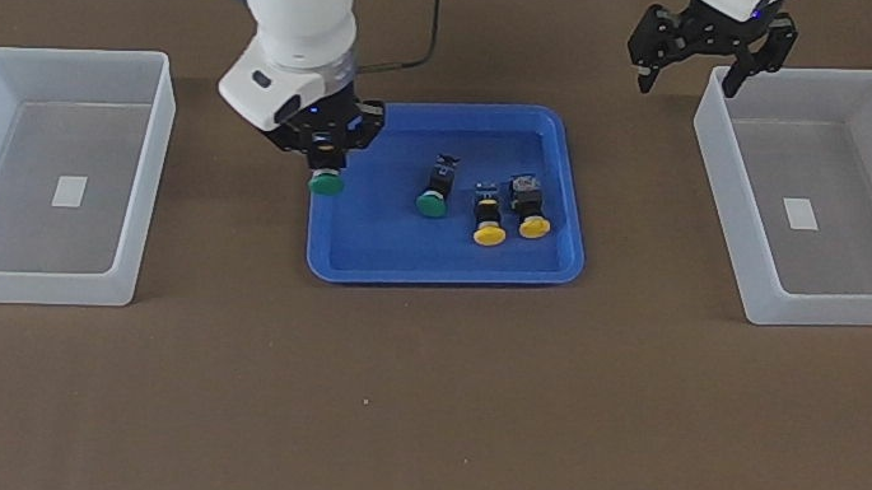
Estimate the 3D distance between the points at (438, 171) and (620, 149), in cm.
26.3
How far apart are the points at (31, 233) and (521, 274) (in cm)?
60.7
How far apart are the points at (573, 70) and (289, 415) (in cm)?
62.8
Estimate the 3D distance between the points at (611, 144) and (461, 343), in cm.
36.0
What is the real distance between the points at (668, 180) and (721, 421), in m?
0.31
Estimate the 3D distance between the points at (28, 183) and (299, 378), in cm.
44.6
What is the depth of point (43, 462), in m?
0.82
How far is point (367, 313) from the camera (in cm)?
92.0
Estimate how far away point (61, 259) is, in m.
0.95
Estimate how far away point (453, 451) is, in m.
0.83
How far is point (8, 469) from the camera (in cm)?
81.2
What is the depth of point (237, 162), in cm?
104.4
